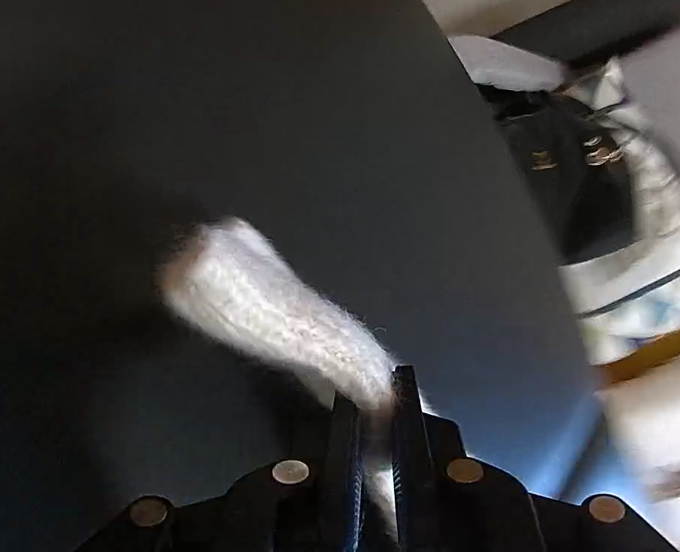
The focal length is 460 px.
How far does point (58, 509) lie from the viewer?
11.3cm

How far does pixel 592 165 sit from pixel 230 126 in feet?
1.968

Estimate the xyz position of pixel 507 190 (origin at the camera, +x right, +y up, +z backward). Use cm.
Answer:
(14.4, 7.4, -37.6)

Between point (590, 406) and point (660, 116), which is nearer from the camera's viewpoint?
point (590, 406)

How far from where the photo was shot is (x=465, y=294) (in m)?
0.285

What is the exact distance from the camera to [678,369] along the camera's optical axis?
68.2 centimetres

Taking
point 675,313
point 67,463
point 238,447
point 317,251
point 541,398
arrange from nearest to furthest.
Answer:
point 67,463
point 238,447
point 317,251
point 541,398
point 675,313

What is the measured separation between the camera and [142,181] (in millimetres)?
168

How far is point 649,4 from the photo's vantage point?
2.153 ft

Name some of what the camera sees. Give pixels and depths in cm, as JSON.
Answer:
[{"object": "dark table", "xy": [77, 61], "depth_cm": 15.9}]

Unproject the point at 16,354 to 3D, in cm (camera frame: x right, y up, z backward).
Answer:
(-10.4, -2.6, -12.0)

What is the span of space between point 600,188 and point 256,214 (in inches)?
23.32

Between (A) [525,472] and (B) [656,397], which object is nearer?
(A) [525,472]

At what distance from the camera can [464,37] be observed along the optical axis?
1.678 feet

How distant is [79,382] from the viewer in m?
0.132

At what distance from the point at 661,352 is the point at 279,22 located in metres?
0.852

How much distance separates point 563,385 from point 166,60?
0.359 metres

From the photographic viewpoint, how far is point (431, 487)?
0.252 ft
